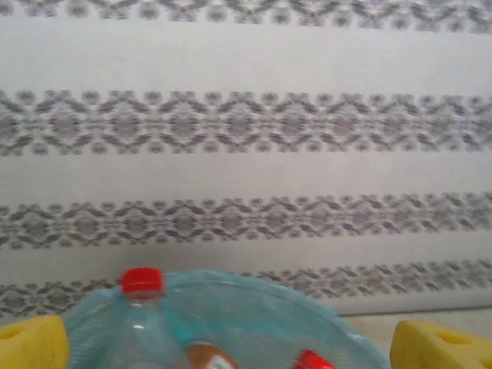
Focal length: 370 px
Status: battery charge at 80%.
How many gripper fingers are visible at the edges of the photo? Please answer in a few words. Two gripper fingers
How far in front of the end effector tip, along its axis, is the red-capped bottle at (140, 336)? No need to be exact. 12 cm
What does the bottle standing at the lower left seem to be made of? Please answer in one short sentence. It seems to be made of clear plastic.
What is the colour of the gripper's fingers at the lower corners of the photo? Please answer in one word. Yellow
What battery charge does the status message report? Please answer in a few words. 80%
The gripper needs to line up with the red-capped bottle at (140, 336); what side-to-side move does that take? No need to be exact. left by 6 cm
